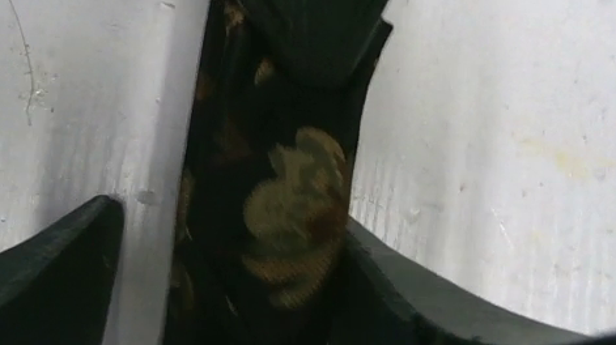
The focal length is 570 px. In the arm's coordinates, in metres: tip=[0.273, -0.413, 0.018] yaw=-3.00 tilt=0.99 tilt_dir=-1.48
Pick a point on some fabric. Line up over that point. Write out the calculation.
Fabric: at (263, 207)
Where the gripper would land: (215, 212)
Offset right in the picture ≈ 0.008 m
Offset up in the picture ≈ 0.002 m
Picture right, in the arm's axes = (cos(yaw), sin(yaw)) = (cos(-3.00), sin(-3.00)) = (-0.990, -0.141)
Picture up, in the arm's axes = (-sin(yaw), cos(yaw)) = (0.141, -0.990)
Move = offset right × picture right + offset up × picture up = 0.008 × (-0.990, -0.141) + 0.002 × (0.141, -0.990) = (-0.008, -0.003) m
New position = tip + move = (0.273, -0.413) + (-0.008, -0.003) = (0.265, -0.416) m
Length of the move = √((-0.008)² + (-0.003)²) = 0.009 m
Already lined up (within 0.02 m)? 0.009 < 0.02, so yes
